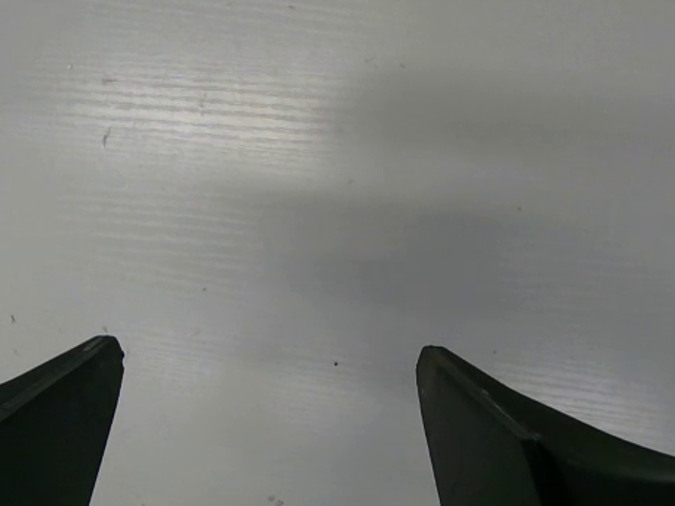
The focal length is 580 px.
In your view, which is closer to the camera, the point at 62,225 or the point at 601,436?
the point at 601,436

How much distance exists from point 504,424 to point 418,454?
22.4 cm

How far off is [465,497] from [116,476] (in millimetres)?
261

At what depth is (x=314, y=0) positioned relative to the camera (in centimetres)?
25.9

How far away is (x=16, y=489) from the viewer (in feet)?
0.290

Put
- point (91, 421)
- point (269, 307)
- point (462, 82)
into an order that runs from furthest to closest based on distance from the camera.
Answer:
point (269, 307) > point (462, 82) > point (91, 421)

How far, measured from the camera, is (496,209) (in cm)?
27.5

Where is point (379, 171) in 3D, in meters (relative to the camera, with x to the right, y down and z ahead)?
(0.019, -0.037, 0.273)

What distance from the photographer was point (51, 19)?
26.1 cm

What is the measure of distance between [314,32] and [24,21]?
0.446 ft

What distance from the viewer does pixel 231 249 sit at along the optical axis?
28.1 centimetres

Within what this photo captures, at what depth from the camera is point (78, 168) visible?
0.274 m

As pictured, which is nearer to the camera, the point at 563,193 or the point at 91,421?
the point at 91,421

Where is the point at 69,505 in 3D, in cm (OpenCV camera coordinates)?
(-5.5, 5.1, 10.9)

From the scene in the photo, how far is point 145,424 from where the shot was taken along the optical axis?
30.0 cm

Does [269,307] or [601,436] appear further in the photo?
[269,307]

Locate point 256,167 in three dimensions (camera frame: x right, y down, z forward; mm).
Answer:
(-39, -40, 273)

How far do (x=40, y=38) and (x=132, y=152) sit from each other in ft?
0.219

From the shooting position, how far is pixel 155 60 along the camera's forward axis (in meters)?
0.264

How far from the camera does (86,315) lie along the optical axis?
0.289 meters

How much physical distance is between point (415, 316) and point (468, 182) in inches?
2.70

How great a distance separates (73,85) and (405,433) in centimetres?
23.8

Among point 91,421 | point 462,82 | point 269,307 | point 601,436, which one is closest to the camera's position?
point 601,436
